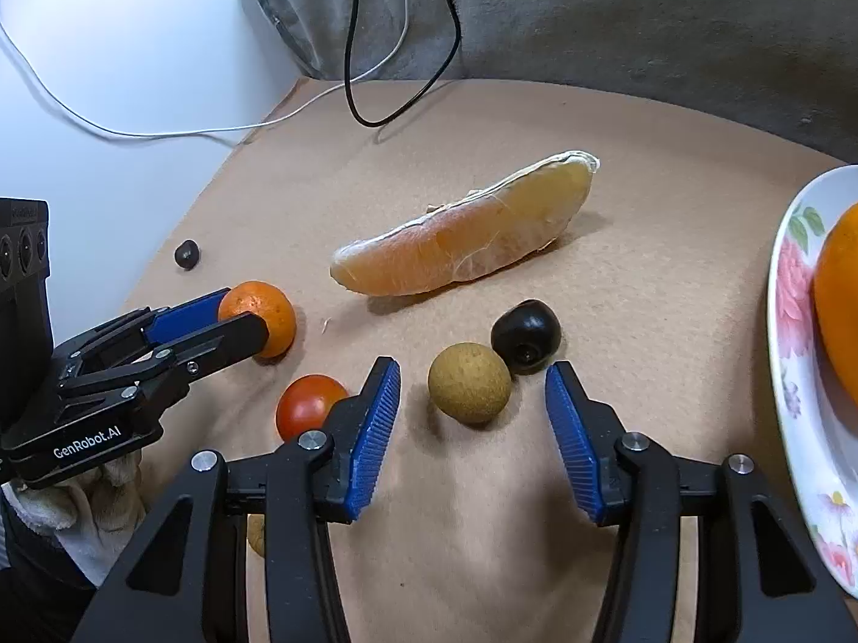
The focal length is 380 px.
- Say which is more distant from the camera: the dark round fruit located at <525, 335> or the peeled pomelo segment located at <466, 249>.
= peeled pomelo segment
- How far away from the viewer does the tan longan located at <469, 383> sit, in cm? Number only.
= 10.9
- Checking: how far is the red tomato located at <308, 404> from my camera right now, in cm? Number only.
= 12.0
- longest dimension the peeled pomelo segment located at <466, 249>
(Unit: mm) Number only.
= 103
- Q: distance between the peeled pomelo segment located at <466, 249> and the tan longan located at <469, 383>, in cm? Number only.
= 5.8
